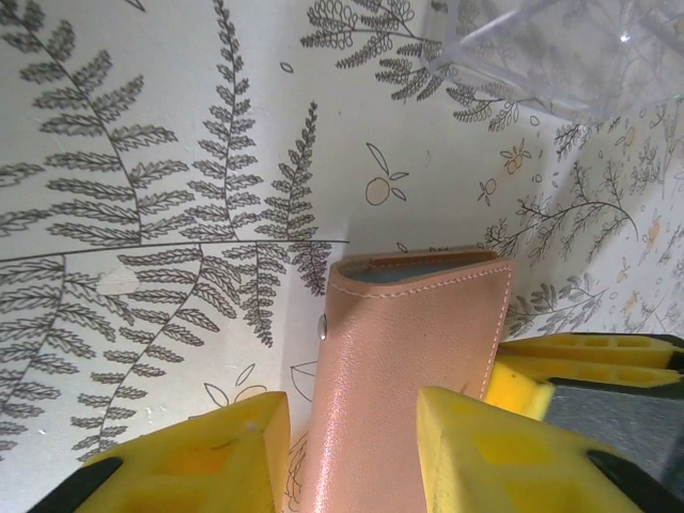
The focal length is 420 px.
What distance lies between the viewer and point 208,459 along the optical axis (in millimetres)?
72

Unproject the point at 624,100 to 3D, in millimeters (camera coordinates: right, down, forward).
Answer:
(118, -66, 175)

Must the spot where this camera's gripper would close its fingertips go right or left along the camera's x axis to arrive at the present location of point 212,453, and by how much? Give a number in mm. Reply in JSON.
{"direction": "left", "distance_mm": 25}

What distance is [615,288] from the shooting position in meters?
0.25

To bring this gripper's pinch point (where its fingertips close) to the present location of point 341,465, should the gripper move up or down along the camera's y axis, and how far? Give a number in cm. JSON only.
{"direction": "down", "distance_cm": 2.5}

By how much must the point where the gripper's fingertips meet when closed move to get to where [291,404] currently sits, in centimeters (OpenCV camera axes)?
(-1.8, 0.9, 2.7)

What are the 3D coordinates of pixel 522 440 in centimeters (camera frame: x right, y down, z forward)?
(3.0, 3.1, 7.0)

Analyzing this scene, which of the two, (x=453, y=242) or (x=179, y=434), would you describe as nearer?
(x=179, y=434)

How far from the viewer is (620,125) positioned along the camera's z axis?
0.633ft

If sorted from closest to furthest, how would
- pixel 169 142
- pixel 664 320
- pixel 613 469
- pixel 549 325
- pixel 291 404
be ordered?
pixel 613 469 < pixel 169 142 < pixel 291 404 < pixel 549 325 < pixel 664 320

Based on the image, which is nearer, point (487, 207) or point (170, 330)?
point (170, 330)

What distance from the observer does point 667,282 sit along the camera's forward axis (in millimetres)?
315

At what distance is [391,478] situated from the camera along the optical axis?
0.429ft

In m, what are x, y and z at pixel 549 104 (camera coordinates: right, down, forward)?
(0.074, -0.056, 0.150)

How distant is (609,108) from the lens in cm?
16.8

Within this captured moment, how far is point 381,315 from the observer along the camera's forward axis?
0.344 feet

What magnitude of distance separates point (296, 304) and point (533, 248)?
11.6cm

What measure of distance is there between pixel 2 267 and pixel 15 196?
0.042ft

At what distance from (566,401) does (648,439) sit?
0.02 meters

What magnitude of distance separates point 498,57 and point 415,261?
0.07m

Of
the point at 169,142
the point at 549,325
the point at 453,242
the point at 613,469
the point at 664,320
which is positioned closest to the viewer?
the point at 613,469

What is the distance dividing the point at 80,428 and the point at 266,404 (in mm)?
41

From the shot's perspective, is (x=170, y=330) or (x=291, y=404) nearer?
(x=170, y=330)

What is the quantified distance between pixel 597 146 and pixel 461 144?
0.10 m

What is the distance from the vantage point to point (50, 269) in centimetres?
7.6

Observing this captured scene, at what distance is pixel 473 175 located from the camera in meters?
0.14

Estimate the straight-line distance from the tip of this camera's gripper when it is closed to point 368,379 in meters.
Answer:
0.02
